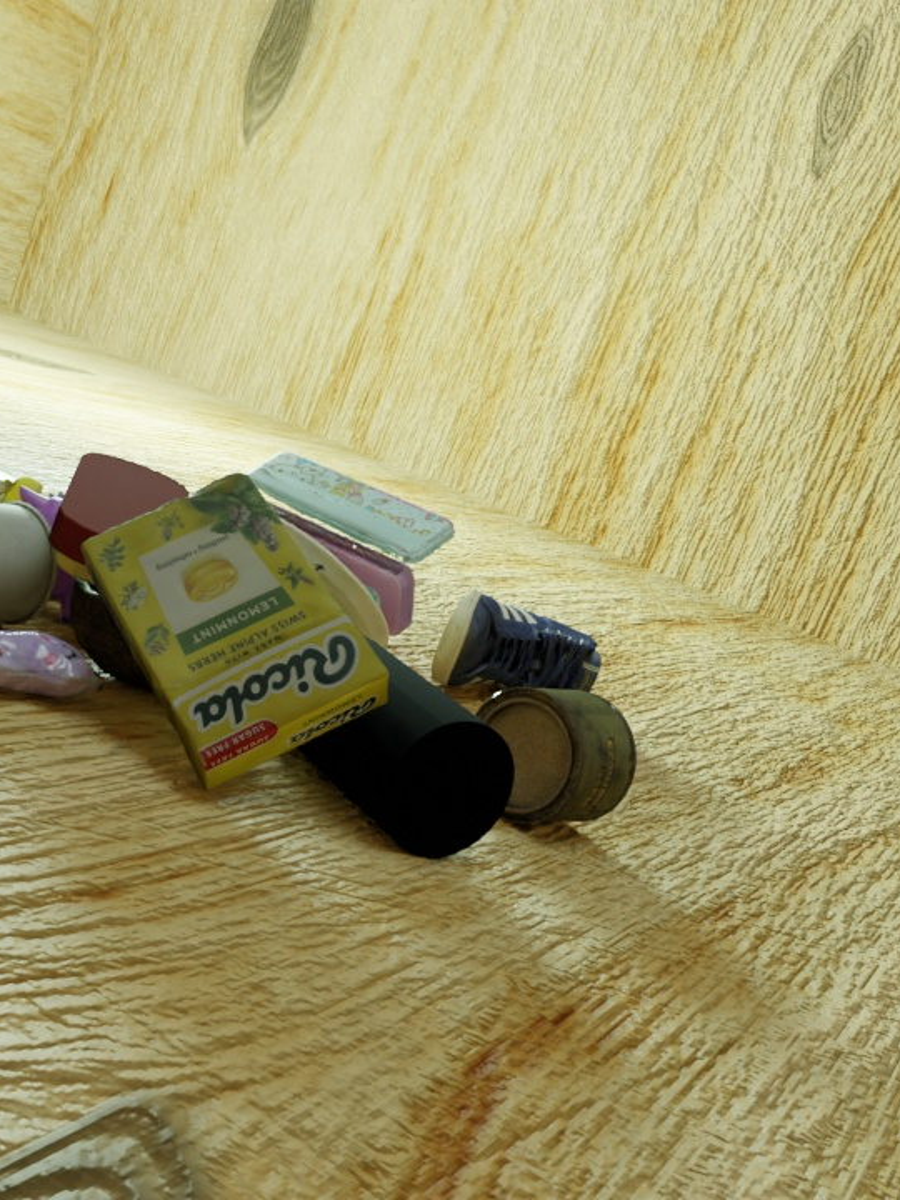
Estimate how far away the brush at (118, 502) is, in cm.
104.4
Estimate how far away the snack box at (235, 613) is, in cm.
90.1
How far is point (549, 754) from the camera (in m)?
0.988
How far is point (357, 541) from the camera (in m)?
1.399
